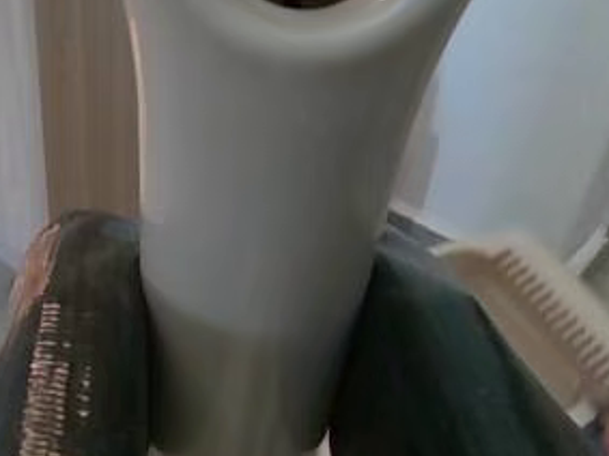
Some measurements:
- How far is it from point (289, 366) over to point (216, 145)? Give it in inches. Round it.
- 1 inch
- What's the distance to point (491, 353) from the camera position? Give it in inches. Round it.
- Close to 3 inches.
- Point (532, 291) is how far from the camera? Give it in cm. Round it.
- The camera is 54 centimetres from point (532, 291).
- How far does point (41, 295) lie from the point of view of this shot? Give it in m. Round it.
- Estimated at 0.08 metres.
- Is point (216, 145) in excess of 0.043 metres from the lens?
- Yes.
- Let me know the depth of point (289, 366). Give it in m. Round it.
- Point (289, 366) sits about 0.08 metres away.
